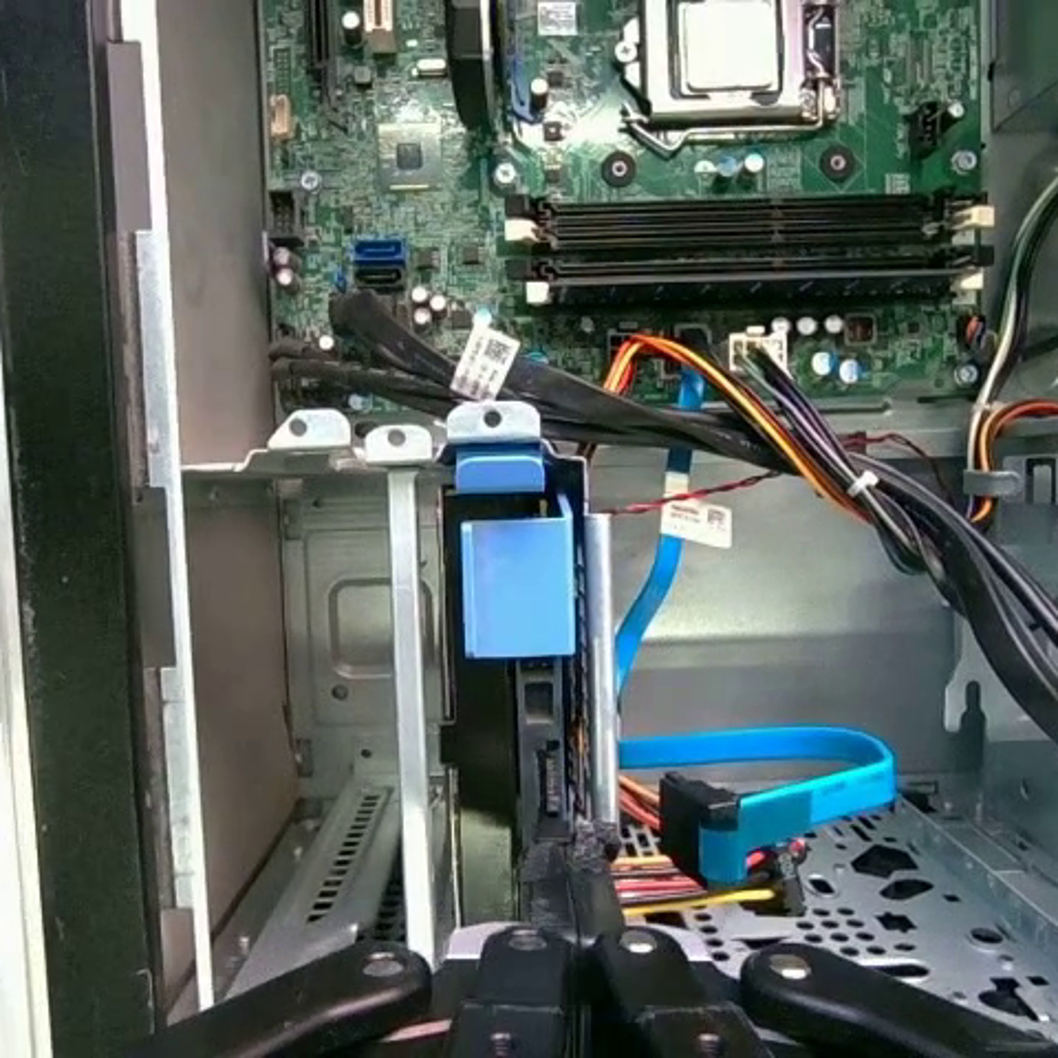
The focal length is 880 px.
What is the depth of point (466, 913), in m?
0.173
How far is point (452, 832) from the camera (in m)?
0.173
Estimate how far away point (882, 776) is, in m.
0.178
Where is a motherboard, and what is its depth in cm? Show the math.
Pixel: (565, 175)
Edges: (270, 199), (981, 199)
Apparent span = 981 - 270 = 711 px
Physical span ≈ 23.6 cm
Distance from the camera = focal length · physical span / apparent span = 880 · 23.6 / 711 = 29.2 cm
